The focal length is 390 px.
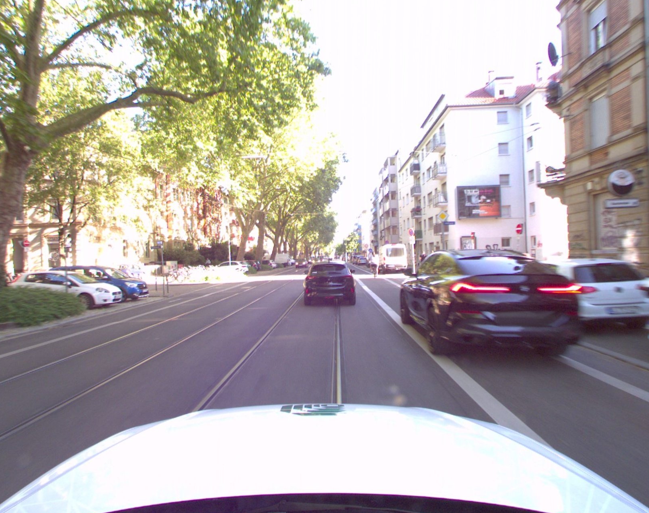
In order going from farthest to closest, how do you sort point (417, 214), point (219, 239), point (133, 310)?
point (219, 239) → point (417, 214) → point (133, 310)

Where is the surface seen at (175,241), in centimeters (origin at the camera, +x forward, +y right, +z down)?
(5064, -1983, -193)

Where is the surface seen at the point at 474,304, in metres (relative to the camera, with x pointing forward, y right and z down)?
(5.17, 1.93, 0.61)

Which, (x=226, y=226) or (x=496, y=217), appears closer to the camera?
(x=496, y=217)

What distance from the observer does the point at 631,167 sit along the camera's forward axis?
13962mm

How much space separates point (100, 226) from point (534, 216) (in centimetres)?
3783

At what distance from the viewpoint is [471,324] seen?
16.9 ft

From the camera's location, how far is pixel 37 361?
6156 millimetres

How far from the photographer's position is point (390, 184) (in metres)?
63.6

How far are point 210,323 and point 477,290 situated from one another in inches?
263

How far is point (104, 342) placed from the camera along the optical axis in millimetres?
7530

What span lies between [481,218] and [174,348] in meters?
32.5

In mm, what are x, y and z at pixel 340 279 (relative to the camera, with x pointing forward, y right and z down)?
(12172, 454, 716)

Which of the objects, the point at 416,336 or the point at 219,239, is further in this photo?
the point at 219,239

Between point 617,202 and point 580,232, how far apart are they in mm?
3625

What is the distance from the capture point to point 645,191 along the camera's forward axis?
13623 millimetres

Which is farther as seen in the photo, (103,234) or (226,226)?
(226,226)

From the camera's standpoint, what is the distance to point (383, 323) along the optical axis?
908 centimetres

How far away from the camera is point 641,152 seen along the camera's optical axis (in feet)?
44.1

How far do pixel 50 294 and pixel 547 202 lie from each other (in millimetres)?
33019

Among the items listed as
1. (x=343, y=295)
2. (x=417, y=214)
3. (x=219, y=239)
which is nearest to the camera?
(x=343, y=295)

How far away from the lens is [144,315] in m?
11.7

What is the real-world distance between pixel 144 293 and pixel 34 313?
7158mm
